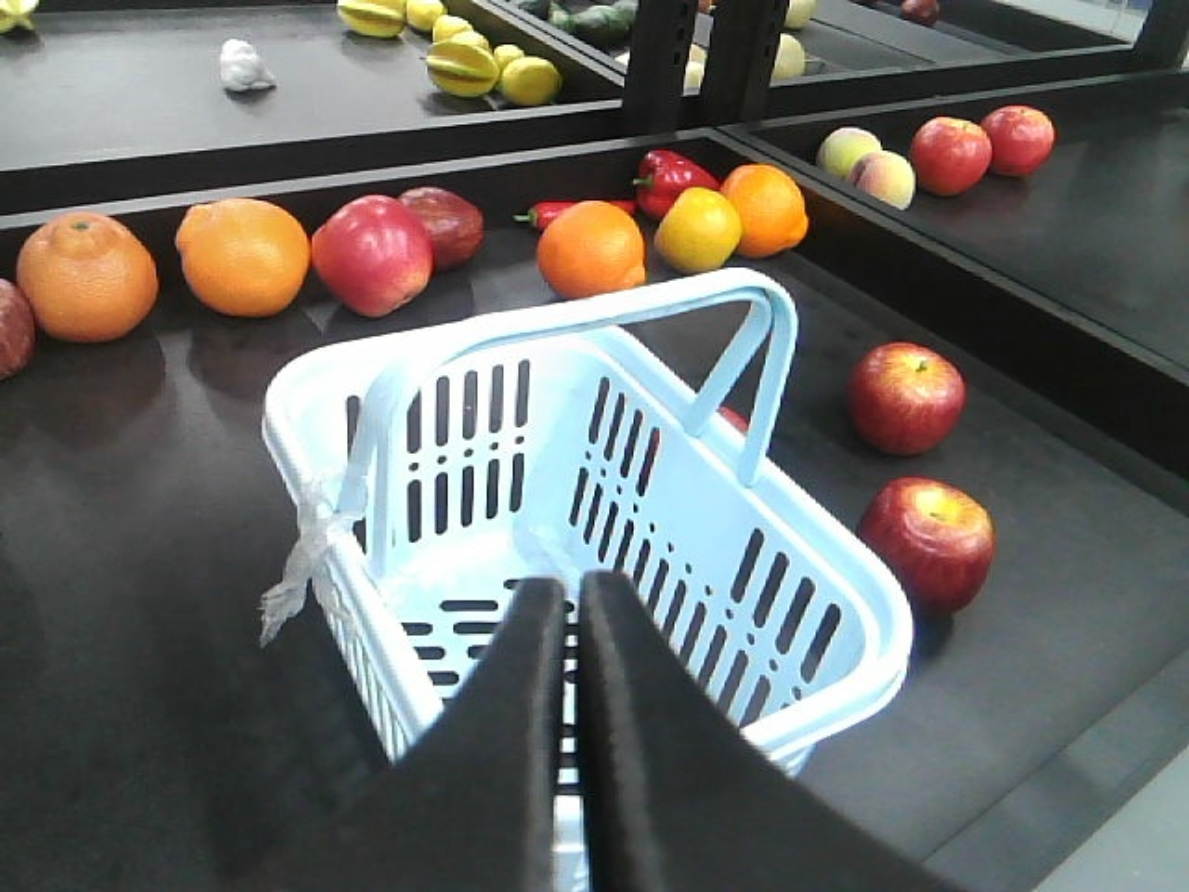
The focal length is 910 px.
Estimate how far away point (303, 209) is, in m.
0.781
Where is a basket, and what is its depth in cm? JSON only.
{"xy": [469, 456], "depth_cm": 52.0}
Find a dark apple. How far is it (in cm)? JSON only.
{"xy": [922, 524], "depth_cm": 52.2}
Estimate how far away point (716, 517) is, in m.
0.435
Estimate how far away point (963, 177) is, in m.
1.120
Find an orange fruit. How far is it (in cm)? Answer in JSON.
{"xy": [84, 270], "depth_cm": 63.6}
